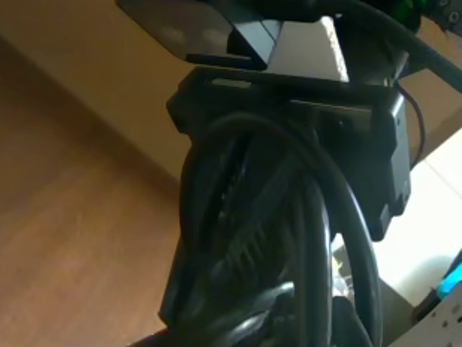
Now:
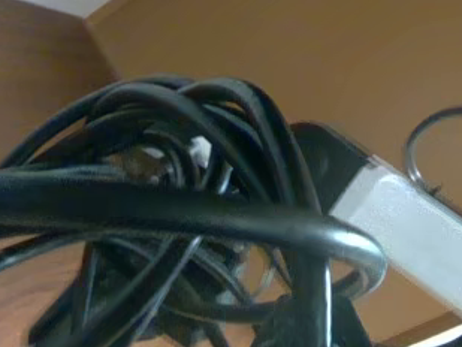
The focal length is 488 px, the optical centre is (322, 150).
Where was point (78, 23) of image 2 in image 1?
out of view
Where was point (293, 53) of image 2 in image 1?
out of view
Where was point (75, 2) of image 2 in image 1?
out of view
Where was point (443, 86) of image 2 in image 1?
out of view
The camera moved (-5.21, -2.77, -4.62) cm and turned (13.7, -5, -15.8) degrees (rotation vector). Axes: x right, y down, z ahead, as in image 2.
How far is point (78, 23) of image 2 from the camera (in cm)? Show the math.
Match in image 1: out of view, so can't triangulate
Depth: about 91.1 cm
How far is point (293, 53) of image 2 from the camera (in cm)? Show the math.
Match in image 1: out of view, so can't triangulate
Depth: about 89.6 cm
